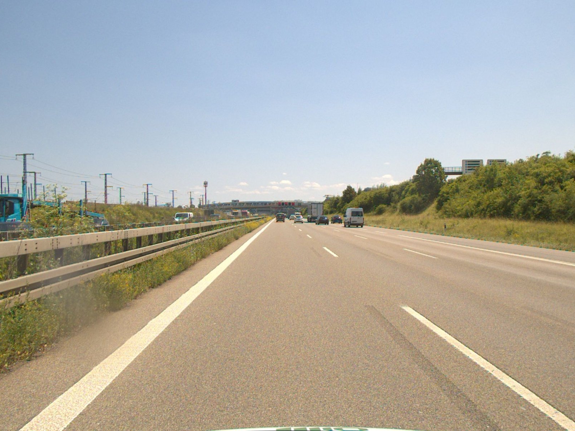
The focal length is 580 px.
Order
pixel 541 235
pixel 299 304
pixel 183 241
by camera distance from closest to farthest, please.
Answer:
pixel 299 304
pixel 183 241
pixel 541 235

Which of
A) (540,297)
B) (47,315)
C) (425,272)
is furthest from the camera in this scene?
(425,272)

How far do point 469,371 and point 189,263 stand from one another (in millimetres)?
11234

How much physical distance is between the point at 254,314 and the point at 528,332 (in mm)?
3963

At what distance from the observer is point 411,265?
17941 mm

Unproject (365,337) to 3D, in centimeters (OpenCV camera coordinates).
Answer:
(99, 147, 736)

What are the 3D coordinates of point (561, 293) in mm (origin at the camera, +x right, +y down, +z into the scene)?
(5500, 1496, 11631)

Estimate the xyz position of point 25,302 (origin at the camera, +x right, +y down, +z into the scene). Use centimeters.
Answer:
(-306, 97, 681)

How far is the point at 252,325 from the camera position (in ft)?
26.3

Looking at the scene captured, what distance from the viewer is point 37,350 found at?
245 inches

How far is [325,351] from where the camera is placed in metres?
6.57

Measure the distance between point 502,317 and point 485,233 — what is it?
116ft

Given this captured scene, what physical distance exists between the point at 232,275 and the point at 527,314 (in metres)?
7.52

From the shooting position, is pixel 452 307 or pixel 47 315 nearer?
pixel 47 315

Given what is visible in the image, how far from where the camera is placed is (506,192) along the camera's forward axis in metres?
57.0

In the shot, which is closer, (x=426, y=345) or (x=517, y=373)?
(x=517, y=373)

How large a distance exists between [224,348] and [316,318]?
7.35 feet

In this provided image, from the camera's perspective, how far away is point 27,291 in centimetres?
719

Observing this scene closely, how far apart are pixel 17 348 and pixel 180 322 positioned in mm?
2569

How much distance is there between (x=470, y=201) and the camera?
64.3 metres

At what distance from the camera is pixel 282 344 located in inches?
271

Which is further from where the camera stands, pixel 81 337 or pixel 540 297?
pixel 540 297

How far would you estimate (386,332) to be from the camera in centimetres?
767
